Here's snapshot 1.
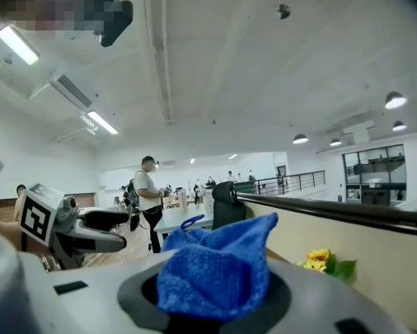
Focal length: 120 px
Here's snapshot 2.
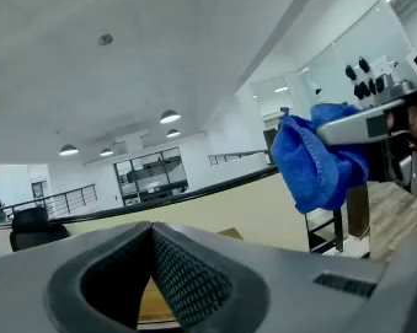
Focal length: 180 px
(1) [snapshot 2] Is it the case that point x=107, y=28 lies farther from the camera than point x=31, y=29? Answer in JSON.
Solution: {"answer": true}
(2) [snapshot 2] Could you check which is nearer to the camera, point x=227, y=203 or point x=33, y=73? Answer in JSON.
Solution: {"answer": "point x=227, y=203"}
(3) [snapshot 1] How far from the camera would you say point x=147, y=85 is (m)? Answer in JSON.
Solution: {"answer_m": 2.41}
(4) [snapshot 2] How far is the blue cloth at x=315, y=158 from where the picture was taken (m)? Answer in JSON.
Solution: {"answer_m": 0.17}
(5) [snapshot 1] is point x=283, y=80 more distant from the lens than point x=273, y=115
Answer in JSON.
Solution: {"answer": false}
